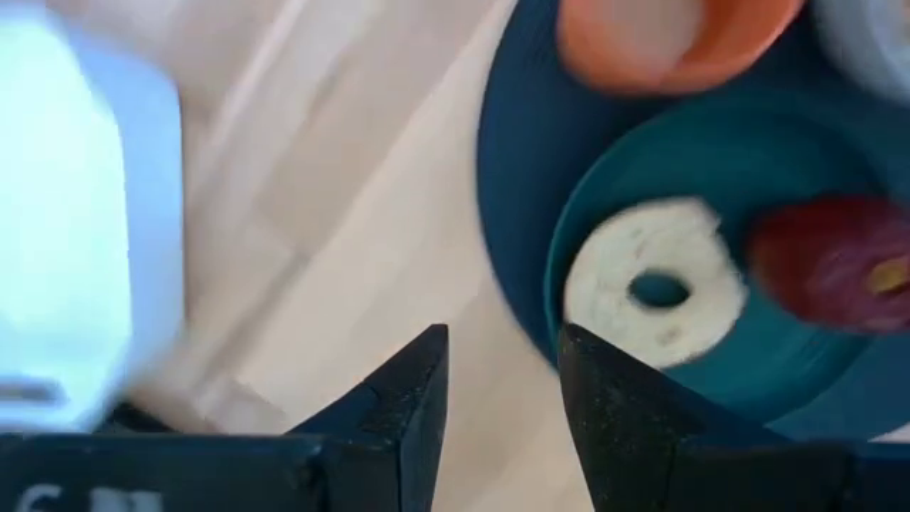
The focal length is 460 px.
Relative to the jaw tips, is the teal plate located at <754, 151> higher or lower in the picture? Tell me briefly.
In the picture, the teal plate located at <754, 151> appears higher than the jaw tips.
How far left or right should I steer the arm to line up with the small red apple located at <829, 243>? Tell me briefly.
Should be 158 mm to the right.
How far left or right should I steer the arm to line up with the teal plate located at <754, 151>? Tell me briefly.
Should be 158 mm to the right.
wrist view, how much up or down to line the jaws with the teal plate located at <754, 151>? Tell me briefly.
I'd say 25 mm up.
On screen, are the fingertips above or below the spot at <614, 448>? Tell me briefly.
The fingertips appear above the spot at <614, 448> in the photo.
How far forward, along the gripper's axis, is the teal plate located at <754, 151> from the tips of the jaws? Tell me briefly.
I'd say 171 mm.
